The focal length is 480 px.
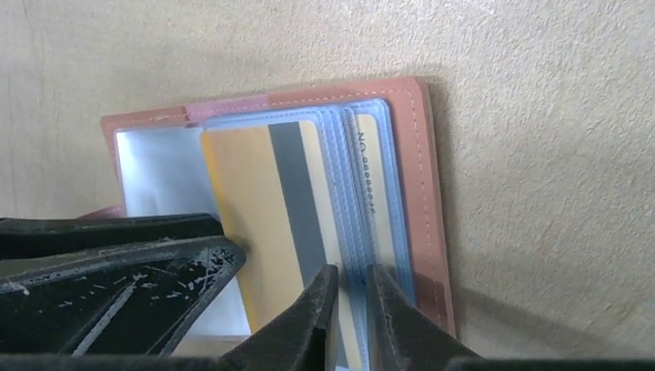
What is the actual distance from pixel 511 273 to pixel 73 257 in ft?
0.419

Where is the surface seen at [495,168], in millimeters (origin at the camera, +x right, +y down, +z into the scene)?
(45, -5, 128)

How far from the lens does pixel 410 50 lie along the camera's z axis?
134mm

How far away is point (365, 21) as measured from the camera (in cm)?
13.9

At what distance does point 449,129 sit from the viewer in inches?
5.24

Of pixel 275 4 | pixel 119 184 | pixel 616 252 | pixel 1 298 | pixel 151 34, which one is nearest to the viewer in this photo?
pixel 616 252

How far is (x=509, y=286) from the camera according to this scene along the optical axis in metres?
0.134

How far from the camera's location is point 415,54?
13.3cm

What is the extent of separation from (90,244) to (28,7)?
13.4 cm

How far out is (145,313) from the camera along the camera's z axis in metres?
0.156

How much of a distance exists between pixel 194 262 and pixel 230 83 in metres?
0.064

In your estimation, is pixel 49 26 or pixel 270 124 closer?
pixel 270 124

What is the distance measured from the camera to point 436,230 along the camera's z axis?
13.8 centimetres

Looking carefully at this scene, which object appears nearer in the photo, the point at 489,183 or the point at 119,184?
the point at 489,183

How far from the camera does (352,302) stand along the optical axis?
15.9 centimetres

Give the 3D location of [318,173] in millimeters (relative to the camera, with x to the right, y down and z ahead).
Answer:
(-3, -3, 151)

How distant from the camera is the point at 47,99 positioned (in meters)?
0.254

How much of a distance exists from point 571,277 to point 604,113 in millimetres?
43

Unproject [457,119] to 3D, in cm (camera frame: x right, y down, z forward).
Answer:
(3.6, -1.8, 13.1)

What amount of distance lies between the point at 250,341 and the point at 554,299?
8.7cm

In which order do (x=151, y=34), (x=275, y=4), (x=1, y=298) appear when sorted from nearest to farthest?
(x=1, y=298) < (x=275, y=4) < (x=151, y=34)

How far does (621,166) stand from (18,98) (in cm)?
28.8
